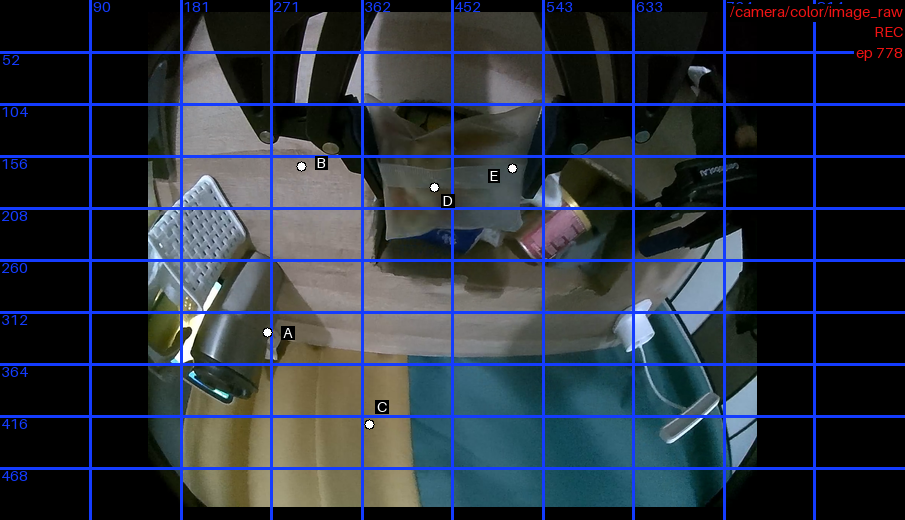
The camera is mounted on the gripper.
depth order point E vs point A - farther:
Point A
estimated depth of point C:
276 mm
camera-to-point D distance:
100 mm
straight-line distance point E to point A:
286 mm
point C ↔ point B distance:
355 mm
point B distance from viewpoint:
170 mm
